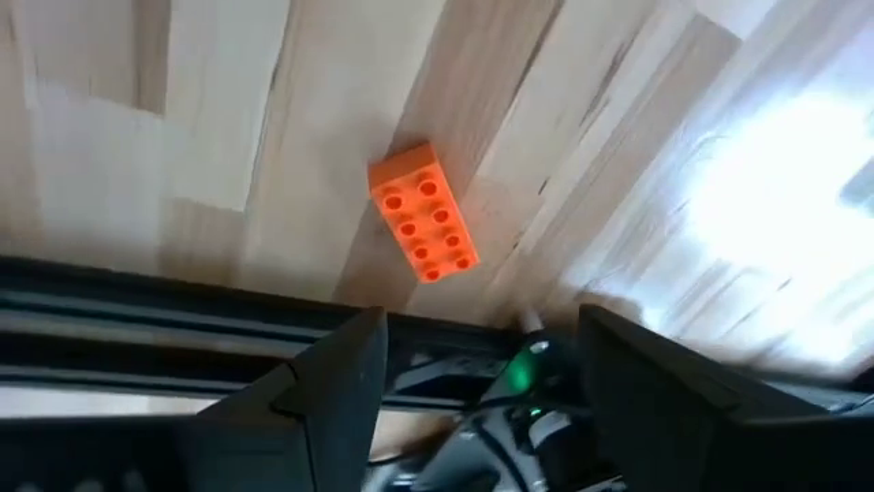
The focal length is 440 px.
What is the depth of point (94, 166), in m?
0.187
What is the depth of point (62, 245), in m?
0.209
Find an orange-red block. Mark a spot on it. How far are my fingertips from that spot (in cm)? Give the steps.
Where the fingertips would meet: pixel (489, 322), depth ≈ 10.9 cm
Orange-red block: pixel (411, 192), depth ≈ 19.7 cm
Forward = object depth - fingertip depth = 19.7 - 10.9 = 8.8 cm
Right of the fingertips ≈ -2.6 cm
Down from the fingertips ≈ -4.3 cm
Straight-line distance = √(forward² + right² + down²) = √(8.8² + (-2.6)² + (-4.3)²) = 10.1 cm
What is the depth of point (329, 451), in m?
0.070
